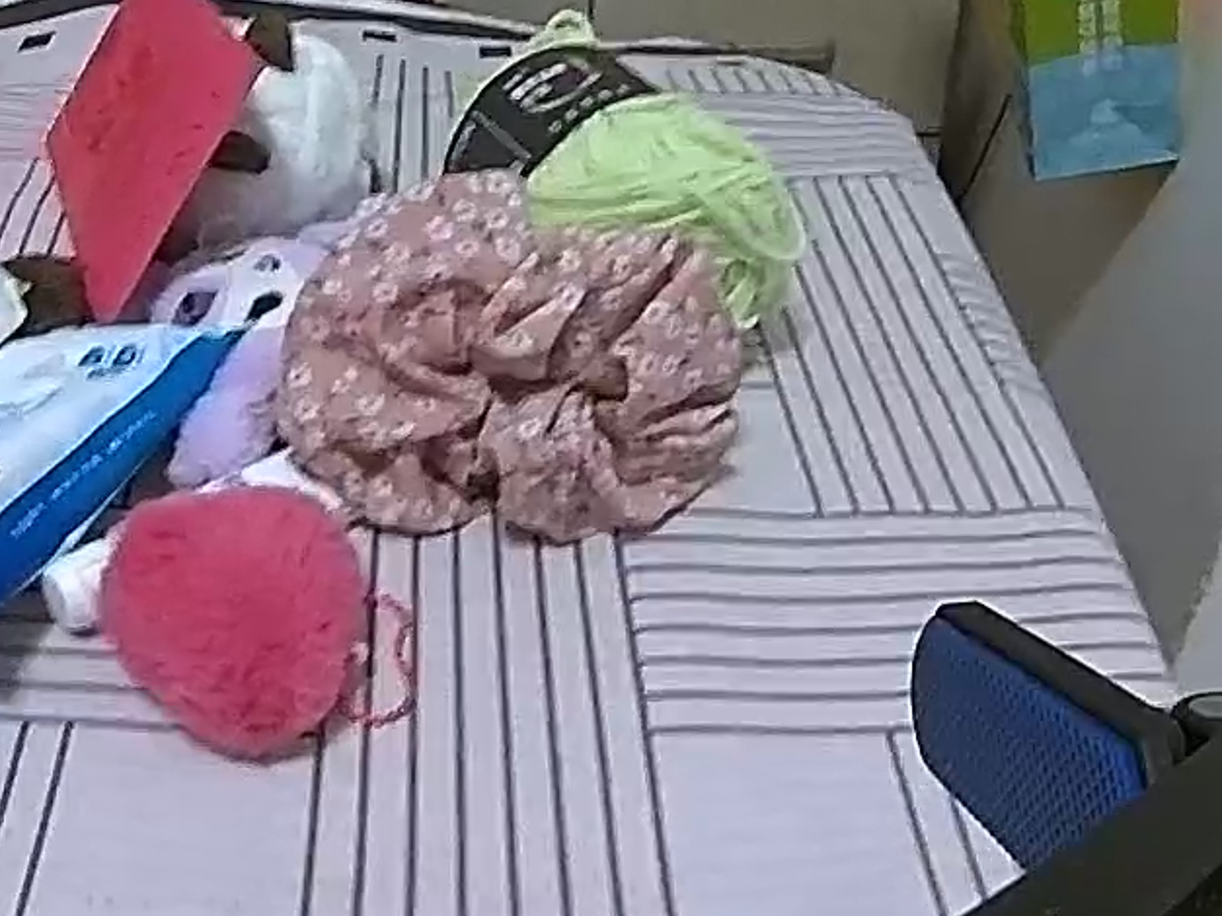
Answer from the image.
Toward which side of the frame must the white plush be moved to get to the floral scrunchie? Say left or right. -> Right
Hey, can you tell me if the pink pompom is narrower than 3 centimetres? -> No
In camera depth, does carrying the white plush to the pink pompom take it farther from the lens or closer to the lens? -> Closer
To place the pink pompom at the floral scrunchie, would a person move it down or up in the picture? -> Up
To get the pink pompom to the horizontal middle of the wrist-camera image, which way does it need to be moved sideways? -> Right
